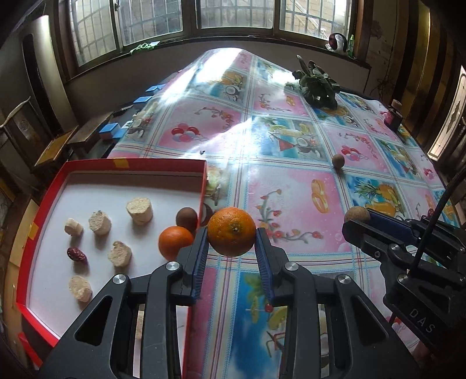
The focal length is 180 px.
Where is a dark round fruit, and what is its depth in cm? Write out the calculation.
Location: (186, 219)
Edges: (177, 212), (197, 224)
Size in the image = sqrt((197 - 177)^2 + (224 - 212)^2) = 23 px
Physical size: about 2.2 cm
Distance = focal length * physical size / size in the image = 180 * 2.2 / 23 = 17.2 cm
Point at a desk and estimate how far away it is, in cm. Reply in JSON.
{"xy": [291, 187], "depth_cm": 22.5}
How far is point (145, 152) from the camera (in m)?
0.258
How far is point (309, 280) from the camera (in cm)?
6.8
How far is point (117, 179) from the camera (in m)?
0.222
